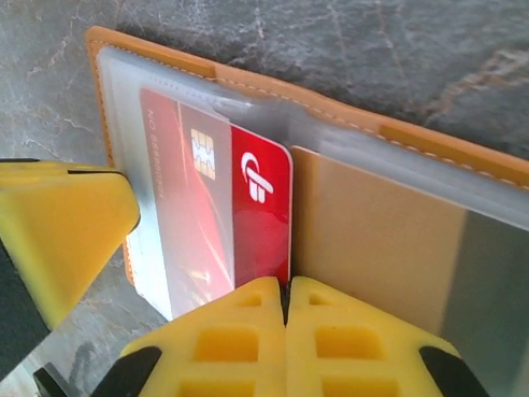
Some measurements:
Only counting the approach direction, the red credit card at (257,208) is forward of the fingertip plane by 0.6 cm.
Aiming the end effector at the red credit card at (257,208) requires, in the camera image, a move up.
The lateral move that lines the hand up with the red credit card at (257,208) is 0.7 cm to the left.
